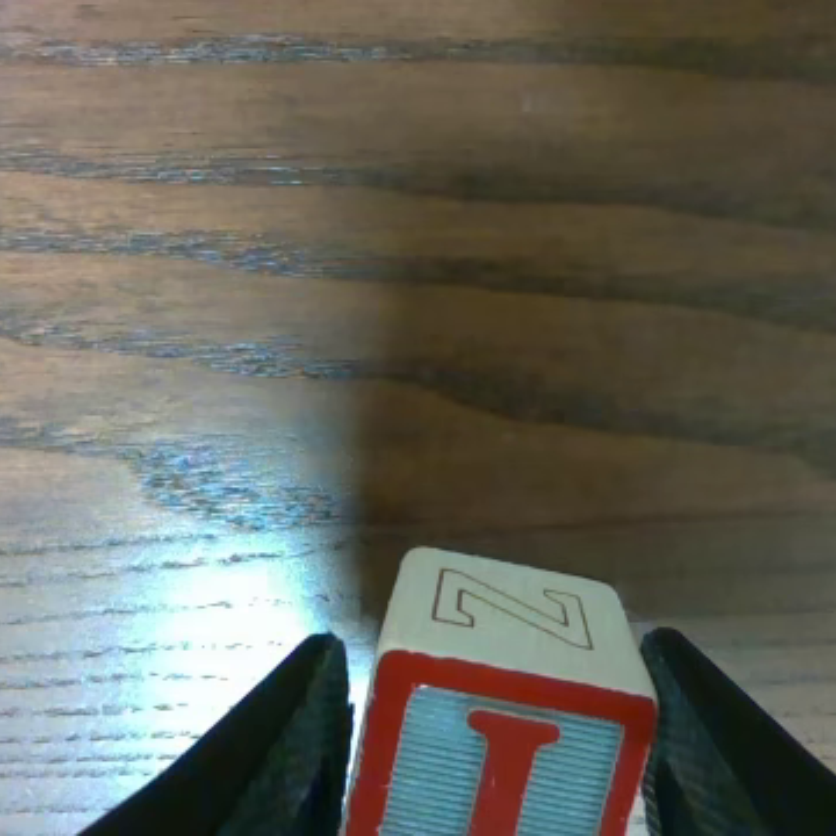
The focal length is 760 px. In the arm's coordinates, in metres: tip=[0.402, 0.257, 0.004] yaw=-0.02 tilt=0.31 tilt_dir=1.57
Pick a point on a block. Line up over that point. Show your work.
Block: pixel (507, 732)
Spot straight below the gripper: (481, 691)
Gap right in the picture: about 0.003 m
Gap up in the picture: about 0.004 m
Picture right, in the arm's axes = (cos(yaw), sin(yaw)) = (cos(-0.02), sin(-0.02)) = (1.000, -0.020)
Picture up, in the arm's axes = (-sin(yaw), cos(yaw)) = (0.020, 1.000)
Move = gap right * picture right + gap up * picture up = 0.003 * (1.000, -0.020) + 0.004 * (0.020, 1.000) = (0.003, 0.004) m
Goal = tip + move = (0.402, 0.257) + (0.003, 0.004) = (0.405, 0.261) m
Distance to move = sqrt(0.003^2 + 0.004^2) = 0.005 m
Already lined up (within 0.02 m)? 0.005 < 0.02, so yes
